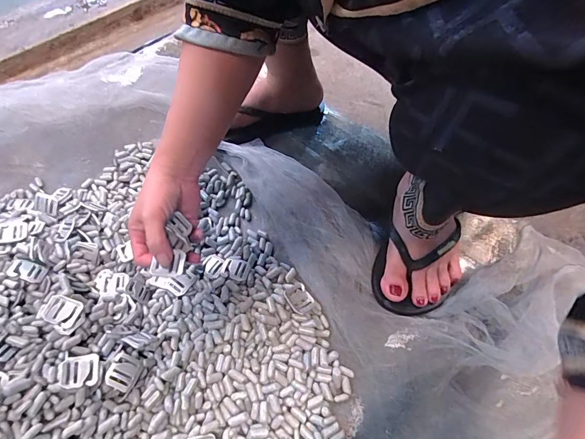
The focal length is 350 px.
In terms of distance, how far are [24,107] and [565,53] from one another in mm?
655

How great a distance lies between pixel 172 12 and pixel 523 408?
4.020 ft

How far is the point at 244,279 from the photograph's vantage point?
43.5 centimetres

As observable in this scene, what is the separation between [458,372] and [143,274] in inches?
15.80

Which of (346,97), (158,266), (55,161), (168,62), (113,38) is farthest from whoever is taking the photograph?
(113,38)

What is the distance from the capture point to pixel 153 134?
578 millimetres

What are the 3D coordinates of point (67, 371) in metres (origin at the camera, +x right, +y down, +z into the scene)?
(-0.224, 0.151, 0.324)

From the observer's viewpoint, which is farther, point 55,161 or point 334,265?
point 55,161

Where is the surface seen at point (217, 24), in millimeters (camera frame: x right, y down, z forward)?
(-70, -182, 317)

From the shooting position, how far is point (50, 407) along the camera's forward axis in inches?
12.18

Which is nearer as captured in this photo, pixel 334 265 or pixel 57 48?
pixel 334 265

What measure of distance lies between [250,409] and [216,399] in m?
0.04

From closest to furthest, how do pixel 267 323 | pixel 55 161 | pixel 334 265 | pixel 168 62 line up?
pixel 267 323 < pixel 334 265 < pixel 55 161 < pixel 168 62

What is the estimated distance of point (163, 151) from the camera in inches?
14.04

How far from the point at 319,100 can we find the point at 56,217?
17.98 inches

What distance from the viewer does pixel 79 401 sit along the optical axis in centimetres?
32.5

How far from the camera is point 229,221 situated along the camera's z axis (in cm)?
50.4

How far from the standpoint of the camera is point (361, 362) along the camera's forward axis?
38.5 cm

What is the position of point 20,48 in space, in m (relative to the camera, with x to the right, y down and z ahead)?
(-0.711, -0.445, 0.840)

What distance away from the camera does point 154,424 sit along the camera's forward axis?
34.1 centimetres

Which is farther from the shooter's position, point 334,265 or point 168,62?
point 168,62

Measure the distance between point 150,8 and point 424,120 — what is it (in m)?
1.12

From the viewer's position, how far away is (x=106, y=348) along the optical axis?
368mm
